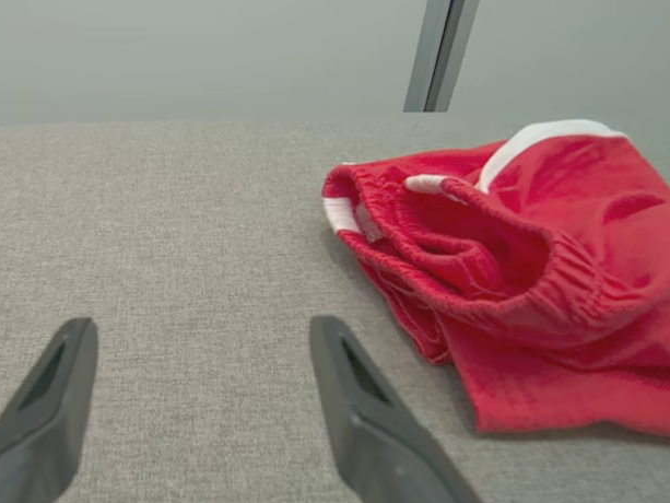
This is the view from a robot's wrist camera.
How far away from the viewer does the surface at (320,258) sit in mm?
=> ~257 mm
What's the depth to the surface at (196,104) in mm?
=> ~676 mm
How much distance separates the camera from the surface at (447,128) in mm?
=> ~415 mm
